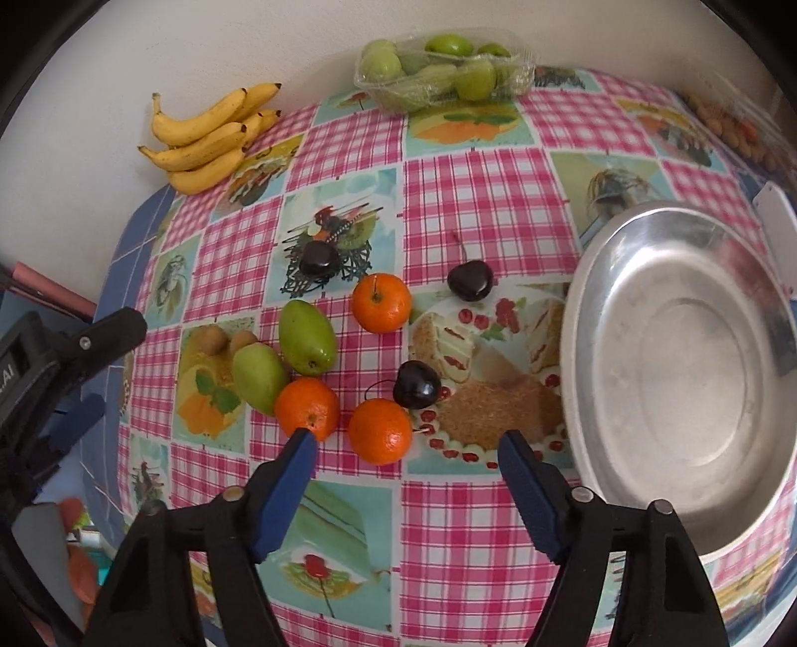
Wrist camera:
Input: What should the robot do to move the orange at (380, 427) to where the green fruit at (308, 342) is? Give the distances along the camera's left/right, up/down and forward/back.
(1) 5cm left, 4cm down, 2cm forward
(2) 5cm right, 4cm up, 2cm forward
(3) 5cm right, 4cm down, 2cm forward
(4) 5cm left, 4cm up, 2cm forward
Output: 4
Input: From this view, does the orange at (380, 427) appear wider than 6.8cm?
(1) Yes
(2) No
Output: 2
